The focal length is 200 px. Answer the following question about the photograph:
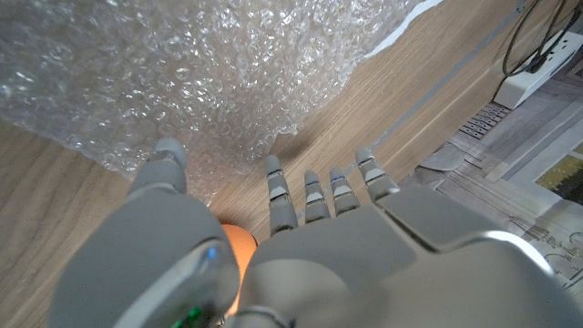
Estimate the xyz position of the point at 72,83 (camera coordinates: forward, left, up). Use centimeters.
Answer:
(11.2, 11.9, 4.4)

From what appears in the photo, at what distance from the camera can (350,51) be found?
0.183 m

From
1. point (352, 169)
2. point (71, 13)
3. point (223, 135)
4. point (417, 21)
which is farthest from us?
point (352, 169)

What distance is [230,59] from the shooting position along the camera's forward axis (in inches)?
5.64

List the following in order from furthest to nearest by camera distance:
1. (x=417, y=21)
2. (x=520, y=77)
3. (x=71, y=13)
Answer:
(x=520, y=77)
(x=417, y=21)
(x=71, y=13)

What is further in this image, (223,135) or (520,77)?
(520,77)

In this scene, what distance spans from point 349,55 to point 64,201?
0.834 ft

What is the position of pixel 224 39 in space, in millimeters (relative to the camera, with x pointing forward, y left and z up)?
(134, 41, 79)

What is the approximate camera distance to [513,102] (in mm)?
456

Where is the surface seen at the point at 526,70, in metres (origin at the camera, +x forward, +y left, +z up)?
(0.426, -0.503, 0.190)

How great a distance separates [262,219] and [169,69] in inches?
8.75

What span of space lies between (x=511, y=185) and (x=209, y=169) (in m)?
0.569

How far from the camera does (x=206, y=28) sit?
12.6 centimetres

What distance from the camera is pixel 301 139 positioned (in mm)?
235

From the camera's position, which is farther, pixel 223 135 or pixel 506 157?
pixel 506 157

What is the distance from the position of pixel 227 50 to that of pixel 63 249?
208mm

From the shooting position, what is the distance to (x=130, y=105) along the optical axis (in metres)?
0.132

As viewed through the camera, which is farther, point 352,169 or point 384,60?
point 352,169

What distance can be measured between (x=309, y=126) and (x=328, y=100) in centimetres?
3.3

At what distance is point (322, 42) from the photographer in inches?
6.52

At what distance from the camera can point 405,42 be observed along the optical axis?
0.222 metres

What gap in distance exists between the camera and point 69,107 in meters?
0.118

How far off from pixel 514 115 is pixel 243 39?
633 mm
